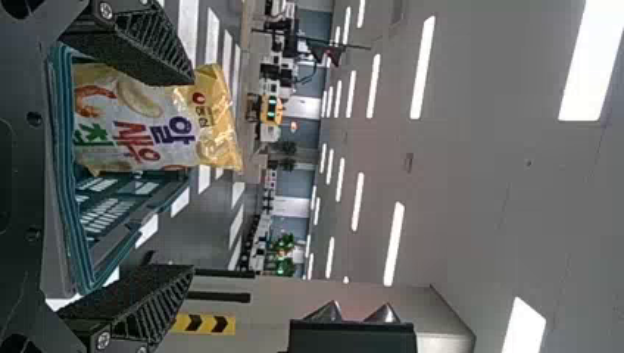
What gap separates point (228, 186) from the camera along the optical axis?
19.965 feet

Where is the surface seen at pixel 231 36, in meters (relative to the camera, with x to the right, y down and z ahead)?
(-1.262, -2.189, 4.992)

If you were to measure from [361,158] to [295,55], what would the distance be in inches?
182.73

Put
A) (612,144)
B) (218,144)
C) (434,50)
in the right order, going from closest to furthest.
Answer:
(218,144) < (612,144) < (434,50)

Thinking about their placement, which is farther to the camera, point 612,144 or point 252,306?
point 252,306

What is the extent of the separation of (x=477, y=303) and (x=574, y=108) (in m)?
1.609

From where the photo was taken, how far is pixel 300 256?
12.776 meters

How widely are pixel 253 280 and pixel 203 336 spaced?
0.797 m

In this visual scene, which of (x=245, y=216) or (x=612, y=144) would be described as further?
(x=245, y=216)

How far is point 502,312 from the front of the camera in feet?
7.406

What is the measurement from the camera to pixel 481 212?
260.3 centimetres

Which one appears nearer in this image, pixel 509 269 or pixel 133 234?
pixel 133 234

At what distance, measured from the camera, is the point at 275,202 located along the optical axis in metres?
13.165

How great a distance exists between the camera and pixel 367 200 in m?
6.112

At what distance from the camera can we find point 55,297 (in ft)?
0.814

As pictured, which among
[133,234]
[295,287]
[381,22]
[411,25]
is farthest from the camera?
[381,22]

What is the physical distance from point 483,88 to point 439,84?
0.887 m

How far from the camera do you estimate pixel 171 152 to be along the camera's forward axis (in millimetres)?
434

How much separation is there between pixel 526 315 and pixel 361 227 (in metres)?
4.289

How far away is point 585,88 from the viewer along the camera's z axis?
1773 mm

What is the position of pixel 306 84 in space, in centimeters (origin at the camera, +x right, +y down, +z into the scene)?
(-21.1, -359.5, 1265.5)

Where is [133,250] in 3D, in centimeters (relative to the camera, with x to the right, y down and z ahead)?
(-132.5, 56.2, 234.8)

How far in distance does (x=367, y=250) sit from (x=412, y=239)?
1.892m
